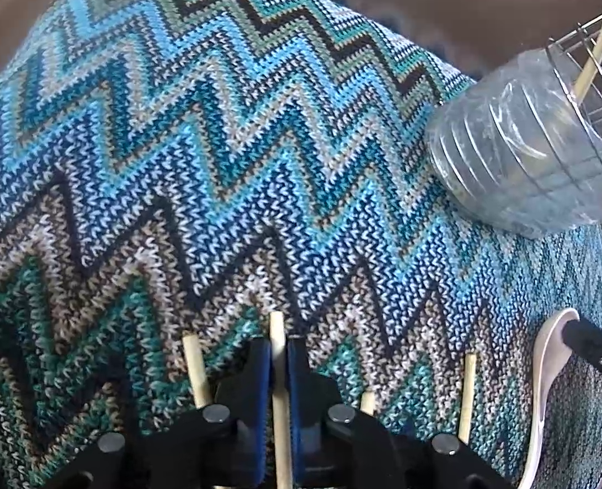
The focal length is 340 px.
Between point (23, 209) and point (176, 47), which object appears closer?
point (23, 209)

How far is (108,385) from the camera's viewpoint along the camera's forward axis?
0.09 metres

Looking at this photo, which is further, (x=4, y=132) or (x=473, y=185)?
(x=473, y=185)

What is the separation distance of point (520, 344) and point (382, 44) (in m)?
0.21

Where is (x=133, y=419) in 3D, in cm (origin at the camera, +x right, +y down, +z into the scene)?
(-5.6, 5.9, 9.3)

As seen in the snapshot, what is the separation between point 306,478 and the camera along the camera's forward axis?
6.1cm

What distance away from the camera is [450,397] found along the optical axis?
0.475ft

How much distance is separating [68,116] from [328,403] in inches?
5.44

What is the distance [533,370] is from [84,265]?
0.25 m

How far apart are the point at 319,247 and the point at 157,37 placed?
5.05 inches

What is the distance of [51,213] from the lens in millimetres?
96

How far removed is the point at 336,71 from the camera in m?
0.17

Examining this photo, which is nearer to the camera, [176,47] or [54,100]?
[54,100]

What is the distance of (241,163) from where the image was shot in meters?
0.13

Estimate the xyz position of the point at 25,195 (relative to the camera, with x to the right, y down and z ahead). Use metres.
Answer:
(-0.098, -0.019, 0.091)

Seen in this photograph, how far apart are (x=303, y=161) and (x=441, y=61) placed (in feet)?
0.57

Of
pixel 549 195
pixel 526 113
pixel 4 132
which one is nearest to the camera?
pixel 4 132

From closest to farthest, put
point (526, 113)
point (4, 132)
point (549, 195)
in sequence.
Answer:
point (4, 132) → point (526, 113) → point (549, 195)

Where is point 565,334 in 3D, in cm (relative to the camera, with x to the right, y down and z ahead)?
(18.0, 5.8, 17.1)

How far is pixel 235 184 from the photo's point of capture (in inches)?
5.11

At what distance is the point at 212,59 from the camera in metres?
0.14

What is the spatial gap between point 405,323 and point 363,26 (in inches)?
7.55

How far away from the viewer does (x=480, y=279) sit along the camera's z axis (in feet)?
0.56
